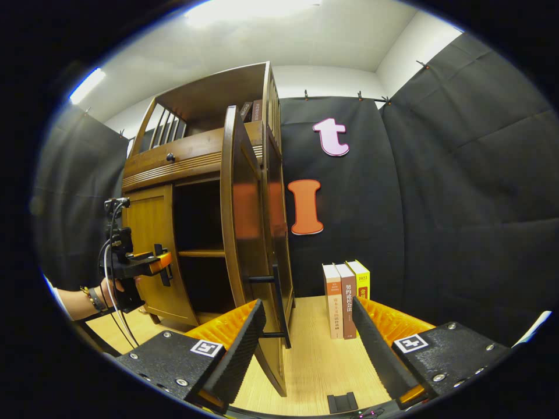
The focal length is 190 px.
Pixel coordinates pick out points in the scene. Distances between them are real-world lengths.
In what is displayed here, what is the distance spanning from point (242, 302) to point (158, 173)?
547 millimetres

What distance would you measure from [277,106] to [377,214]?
2.751 ft

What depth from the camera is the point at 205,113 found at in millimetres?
891

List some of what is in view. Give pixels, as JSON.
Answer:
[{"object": "light wood floor", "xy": [315, 361]}]

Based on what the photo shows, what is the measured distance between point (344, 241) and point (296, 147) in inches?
26.25

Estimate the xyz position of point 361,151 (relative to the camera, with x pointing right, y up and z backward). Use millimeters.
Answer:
(477, 396, -977)

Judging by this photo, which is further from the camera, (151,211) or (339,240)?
(339,240)

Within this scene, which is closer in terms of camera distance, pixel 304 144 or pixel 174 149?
pixel 174 149

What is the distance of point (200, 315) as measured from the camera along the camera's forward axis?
47.0cm

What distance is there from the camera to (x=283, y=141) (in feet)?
3.440

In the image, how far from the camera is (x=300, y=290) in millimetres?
942

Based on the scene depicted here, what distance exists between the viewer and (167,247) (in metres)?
0.482

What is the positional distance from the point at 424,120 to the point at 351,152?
0.499 metres

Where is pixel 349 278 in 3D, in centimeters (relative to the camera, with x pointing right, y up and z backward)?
(18.3, -21.0, -44.0)

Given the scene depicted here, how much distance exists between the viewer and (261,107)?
71.3cm

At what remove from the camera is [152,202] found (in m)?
0.501

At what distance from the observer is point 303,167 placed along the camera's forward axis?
101.4 cm

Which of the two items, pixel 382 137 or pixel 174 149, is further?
pixel 382 137
